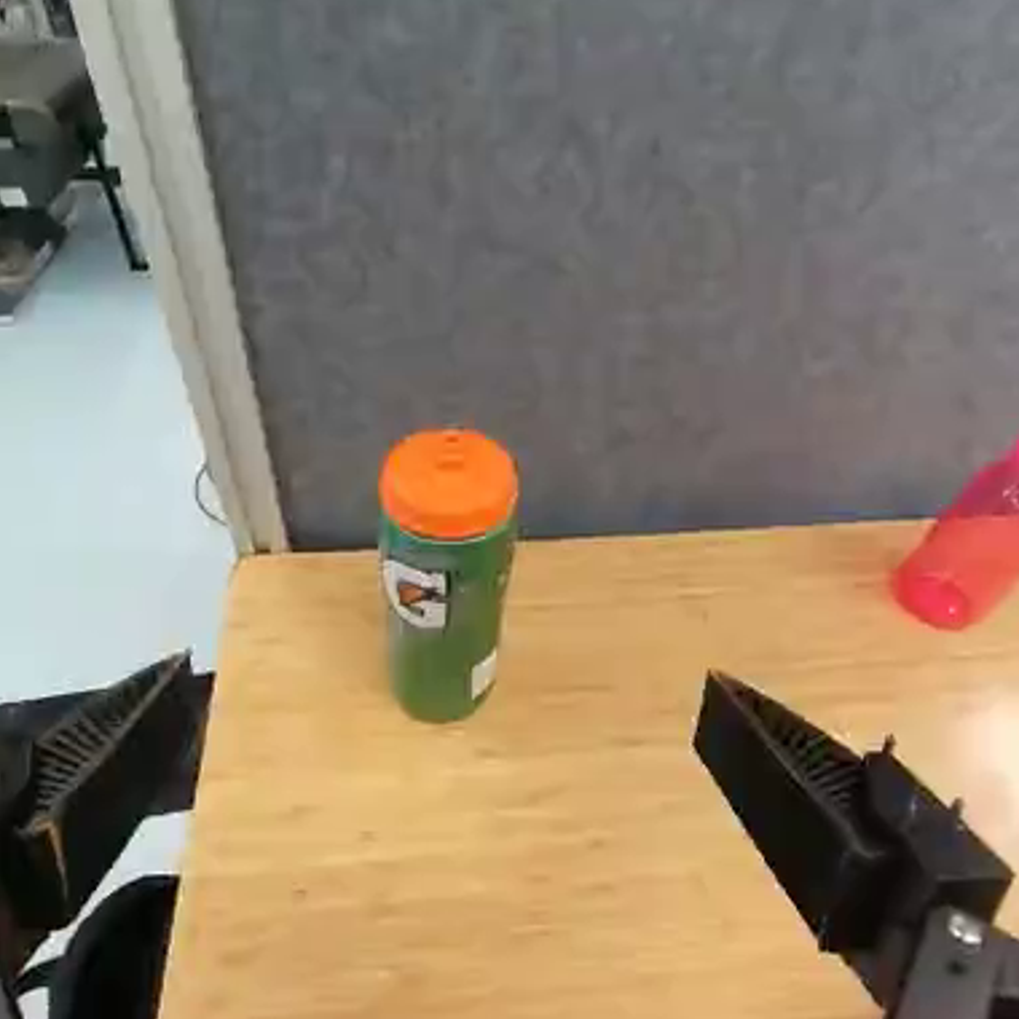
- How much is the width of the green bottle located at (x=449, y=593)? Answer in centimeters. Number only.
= 6.8
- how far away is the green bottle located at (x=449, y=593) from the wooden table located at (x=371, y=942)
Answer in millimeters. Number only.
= 197
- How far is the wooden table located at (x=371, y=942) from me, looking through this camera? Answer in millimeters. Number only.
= 348
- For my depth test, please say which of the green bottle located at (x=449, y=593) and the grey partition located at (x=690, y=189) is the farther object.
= grey partition
